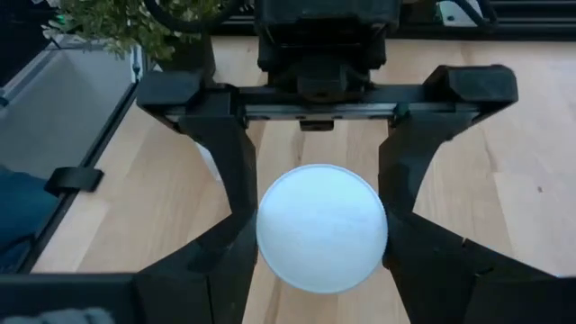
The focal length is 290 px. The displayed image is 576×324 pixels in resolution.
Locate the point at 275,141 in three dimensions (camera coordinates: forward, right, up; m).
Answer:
(0.322, -0.015, 0.024)

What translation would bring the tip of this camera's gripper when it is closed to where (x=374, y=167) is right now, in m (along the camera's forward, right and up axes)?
(0.185, 0.076, 0.014)

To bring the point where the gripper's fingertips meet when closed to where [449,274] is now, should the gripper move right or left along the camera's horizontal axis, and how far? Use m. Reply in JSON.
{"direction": "right", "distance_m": 0.026}

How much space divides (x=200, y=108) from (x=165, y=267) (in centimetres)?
9.5

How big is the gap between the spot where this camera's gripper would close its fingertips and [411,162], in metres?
0.061

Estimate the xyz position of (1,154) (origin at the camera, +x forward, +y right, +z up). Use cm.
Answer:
(148.7, -148.0, 4.9)

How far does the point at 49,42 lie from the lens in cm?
197.9

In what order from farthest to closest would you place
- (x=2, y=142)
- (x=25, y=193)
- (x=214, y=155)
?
(x=2, y=142) > (x=25, y=193) > (x=214, y=155)

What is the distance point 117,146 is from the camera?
1.109 ft

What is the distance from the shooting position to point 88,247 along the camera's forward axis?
272 mm

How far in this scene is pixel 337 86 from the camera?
0.447ft

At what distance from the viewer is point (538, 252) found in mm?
237

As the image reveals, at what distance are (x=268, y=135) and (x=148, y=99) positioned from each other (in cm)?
19.6

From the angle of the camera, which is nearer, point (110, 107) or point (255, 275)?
point (255, 275)

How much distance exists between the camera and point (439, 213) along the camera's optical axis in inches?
10.30

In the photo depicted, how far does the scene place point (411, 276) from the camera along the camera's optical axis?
0.268 ft

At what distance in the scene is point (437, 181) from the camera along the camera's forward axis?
0.280 m

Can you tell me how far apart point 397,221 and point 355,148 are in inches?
8.85

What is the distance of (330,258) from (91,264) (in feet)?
0.860

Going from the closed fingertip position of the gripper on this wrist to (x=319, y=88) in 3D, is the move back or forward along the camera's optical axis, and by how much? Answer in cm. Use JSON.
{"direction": "forward", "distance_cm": 2.9}

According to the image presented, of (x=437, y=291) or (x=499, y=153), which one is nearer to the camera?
(x=437, y=291)

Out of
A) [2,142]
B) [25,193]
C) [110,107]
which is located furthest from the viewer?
[2,142]

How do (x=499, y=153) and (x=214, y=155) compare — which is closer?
(x=214, y=155)

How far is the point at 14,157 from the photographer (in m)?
1.466

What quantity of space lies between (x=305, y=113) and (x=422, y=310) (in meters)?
0.107

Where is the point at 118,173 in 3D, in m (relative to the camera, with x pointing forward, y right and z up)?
(0.316, -0.186, -0.010)

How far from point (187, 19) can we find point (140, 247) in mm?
209
